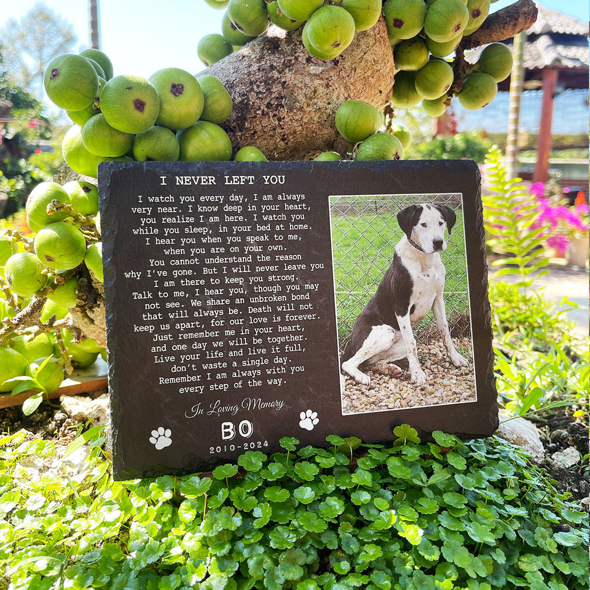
I need to know: is the tree trunk at (301, 89) nearer the camera than the fig cluster at (138, 113) is? (yes/no)
Answer: no
Which of the green fig fruit at (177, 98) and pixel (63, 389) is the camera farther from?
Answer: pixel (63, 389)
The tree trunk at (301, 89) from the green fig fruit at (177, 98), distance?
Answer: approx. 11.0 centimeters
please estimate depth for the white stone at (521, 435)
Answer: approx. 51.9 centimeters
How much distance lies between the white stone at (521, 435) and the fig cluster at (138, 113), point to point?
Answer: approx. 38.3 centimeters
need distance pixel (465, 389) to pixel (408, 291)
Answer: approx. 8.2 centimeters
What's the z-distance of pixel (408, 291) from the camera?
Answer: approx. 46.3 centimeters
is the camera less than 100 centimeters away from pixel (445, 340)
(yes/no)
Answer: yes
